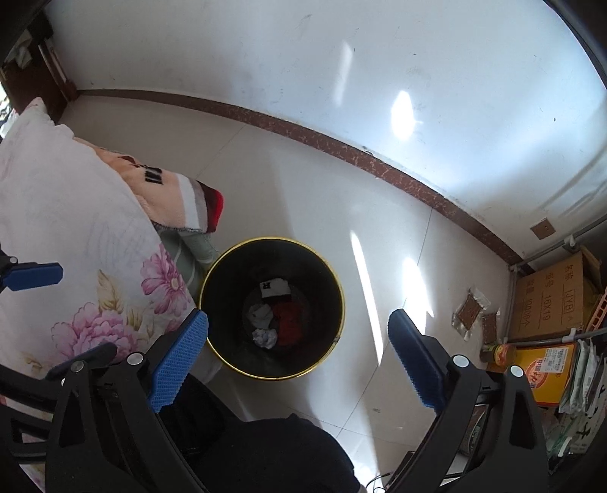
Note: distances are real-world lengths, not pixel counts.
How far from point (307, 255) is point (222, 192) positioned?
0.44 m

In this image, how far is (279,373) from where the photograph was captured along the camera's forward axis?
345 millimetres

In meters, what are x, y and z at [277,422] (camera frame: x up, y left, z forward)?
(-0.170, 0.020, 0.184)

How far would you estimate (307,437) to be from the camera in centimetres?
16.9

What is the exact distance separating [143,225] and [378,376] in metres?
0.63

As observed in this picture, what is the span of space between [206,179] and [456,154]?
793mm

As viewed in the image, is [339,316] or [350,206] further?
[350,206]

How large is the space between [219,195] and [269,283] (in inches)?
10.78

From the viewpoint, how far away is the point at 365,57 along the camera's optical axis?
1.332 feet

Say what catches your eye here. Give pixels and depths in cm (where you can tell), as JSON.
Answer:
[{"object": "floral quilt", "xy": [76, 243]}, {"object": "striped blanket", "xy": [178, 197], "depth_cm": 26.1}, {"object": "crumpled paper ball", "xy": [264, 336], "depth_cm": 52.7}, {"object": "white tag", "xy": [274, 287], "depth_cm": 57.5}, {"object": "red sock", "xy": [288, 322], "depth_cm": 56.0}, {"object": "jar", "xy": [501, 353]}]

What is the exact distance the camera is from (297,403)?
20.24 inches

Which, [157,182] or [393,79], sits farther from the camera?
[393,79]

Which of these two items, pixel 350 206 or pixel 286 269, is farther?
pixel 350 206

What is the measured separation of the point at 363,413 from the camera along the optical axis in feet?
1.67

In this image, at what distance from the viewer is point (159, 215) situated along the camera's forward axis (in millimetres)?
222

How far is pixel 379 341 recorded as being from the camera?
0.58 metres

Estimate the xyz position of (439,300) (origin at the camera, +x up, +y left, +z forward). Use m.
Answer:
(-0.159, -0.441, 0.622)

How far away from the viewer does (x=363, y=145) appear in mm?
683
